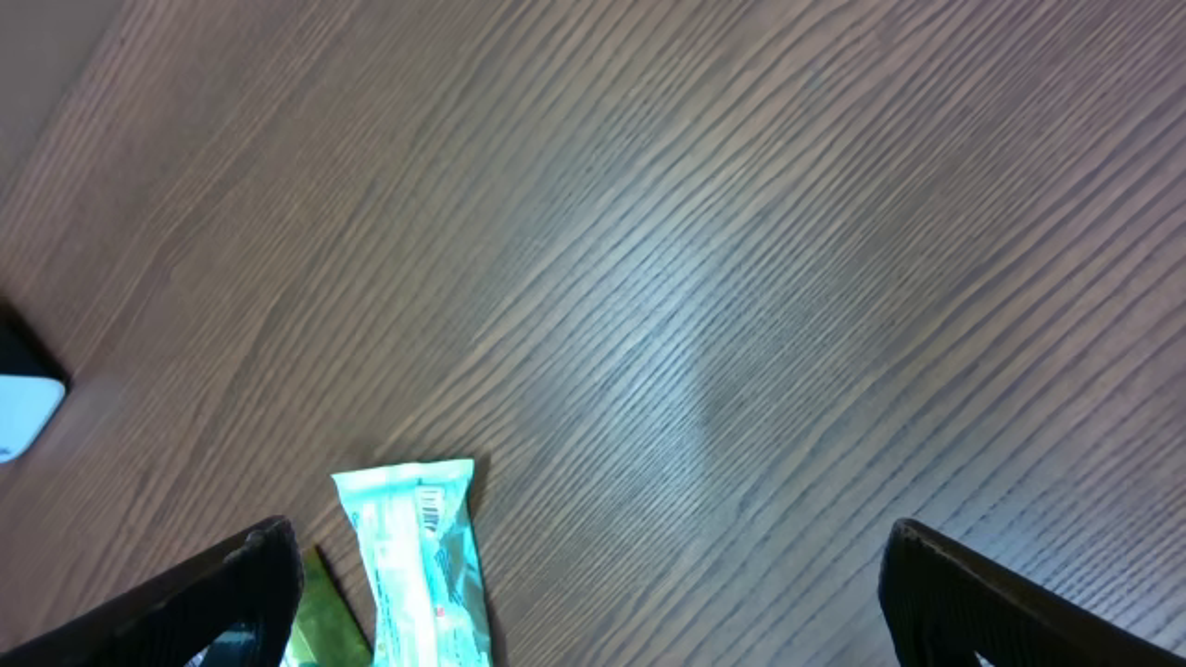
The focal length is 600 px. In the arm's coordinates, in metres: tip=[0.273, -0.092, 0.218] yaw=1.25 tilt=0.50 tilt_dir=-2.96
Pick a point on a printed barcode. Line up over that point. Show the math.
Printed barcode: pixel (430, 493)
Spot straight below the gripper: (699, 401)
Offset right in the picture ≈ -0.144 m
Offset up in the picture ≈ -0.053 m
Picture right, in the arm's axes = (cos(yaw), sin(yaw)) = (cos(1.25), sin(1.25)) = (0.315, 0.949)
Picture up, in the arm's axes = (-sin(yaw), cos(yaw)) = (-0.949, 0.315)
Move = offset right × picture right + offset up × picture up = -0.144 × (0.315, 0.949) + (-0.053) × (-0.949, 0.315) = (0.005, -0.153) m
Target = tip + move = (0.273, -0.092) + (0.005, -0.153) = (0.278, -0.245) m
Length of the move = √(0.005² + (-0.153)²) = 0.153 m
Lined up before moving (within 0.02 m)? 0.153 ≥ 0.02, so no
